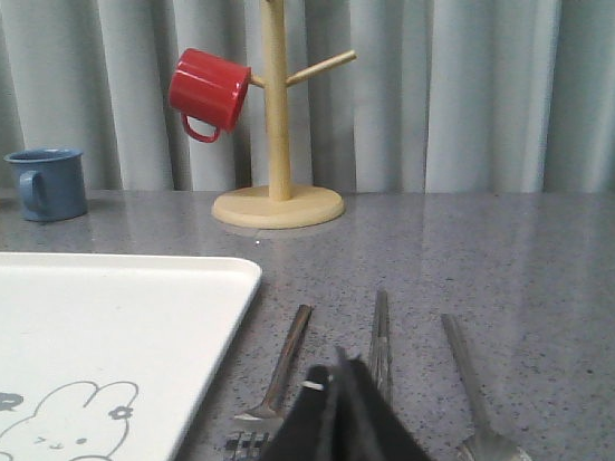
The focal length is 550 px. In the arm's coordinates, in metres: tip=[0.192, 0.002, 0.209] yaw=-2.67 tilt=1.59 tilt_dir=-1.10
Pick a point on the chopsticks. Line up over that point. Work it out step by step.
Chopsticks: pixel (380, 336)
Spot straight below the gripper: below the image
Offset right in the image ≈ 0.022 m
Offset up in the image ≈ 0.212 m
Image right, in the arm's axes = (cos(yaw), sin(yaw)) = (cos(-2.67), sin(-2.67)) = (-0.891, -0.454)
Image up, in the arm's axes = (-sin(yaw), cos(yaw)) = (0.454, -0.891)
Move = offset right · image right + offset up · image up = 0.022 · (-0.891, -0.454) + 0.212 · (0.454, -0.891) = (0.077, -0.199) m
New position = tip + move = (0.192, 0.002) + (0.077, -0.199) = (0.269, -0.197) m
Length of the move = √(0.077² + (-0.199)²) = 0.213 m
Already lined up (within 0.02 m)? 0.213 ≥ 0.02, so no
